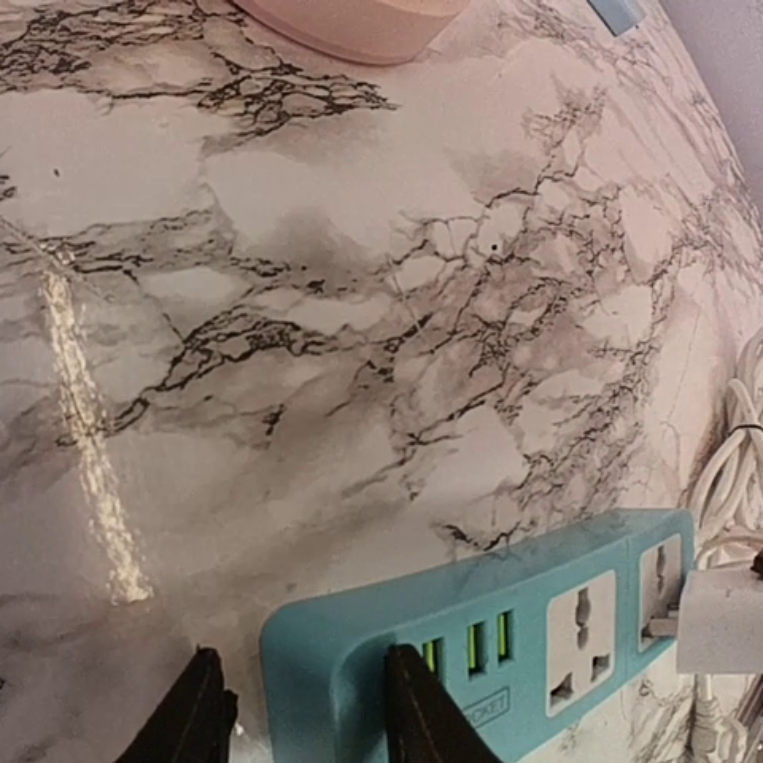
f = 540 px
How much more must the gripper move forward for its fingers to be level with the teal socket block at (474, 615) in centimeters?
1.2 centimeters

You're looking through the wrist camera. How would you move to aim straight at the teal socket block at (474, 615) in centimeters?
right 3.6 centimeters, up 0.1 centimeters

